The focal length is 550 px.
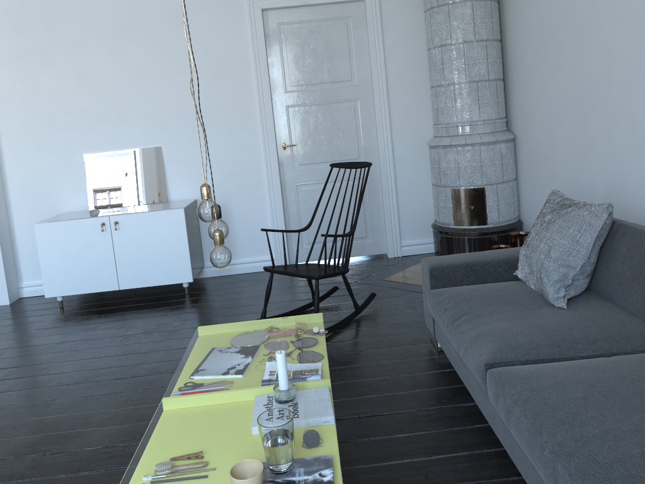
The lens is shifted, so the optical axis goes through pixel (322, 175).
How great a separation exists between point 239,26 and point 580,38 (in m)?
2.81

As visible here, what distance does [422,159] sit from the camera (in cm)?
509

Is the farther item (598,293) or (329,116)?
(329,116)

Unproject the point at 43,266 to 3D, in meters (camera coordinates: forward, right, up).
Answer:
(4.48, -2.26, -0.73)

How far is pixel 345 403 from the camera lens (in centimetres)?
259

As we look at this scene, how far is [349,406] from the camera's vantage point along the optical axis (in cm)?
256

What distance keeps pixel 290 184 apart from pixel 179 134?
1.09 metres

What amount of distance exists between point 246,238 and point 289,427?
369cm

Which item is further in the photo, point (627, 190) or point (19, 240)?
point (19, 240)

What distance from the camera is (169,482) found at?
8417mm

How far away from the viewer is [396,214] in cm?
510

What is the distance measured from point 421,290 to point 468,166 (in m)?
1.07

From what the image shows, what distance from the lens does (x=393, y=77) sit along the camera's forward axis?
16.5 feet

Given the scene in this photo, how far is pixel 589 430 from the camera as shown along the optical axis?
1545 millimetres

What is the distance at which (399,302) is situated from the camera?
3.90 metres

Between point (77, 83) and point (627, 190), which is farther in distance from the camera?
point (77, 83)

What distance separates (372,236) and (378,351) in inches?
83.6

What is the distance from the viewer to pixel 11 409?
2.87m

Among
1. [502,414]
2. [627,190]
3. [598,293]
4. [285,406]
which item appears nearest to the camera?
[502,414]

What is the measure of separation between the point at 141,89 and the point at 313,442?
7540 millimetres

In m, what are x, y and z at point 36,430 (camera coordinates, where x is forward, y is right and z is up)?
(2.63, -1.36, -1.21)

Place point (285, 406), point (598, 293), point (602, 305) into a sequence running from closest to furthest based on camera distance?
point (602, 305)
point (598, 293)
point (285, 406)

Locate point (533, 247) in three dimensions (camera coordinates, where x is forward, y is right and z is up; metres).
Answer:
(2.70, 1.02, -0.35)
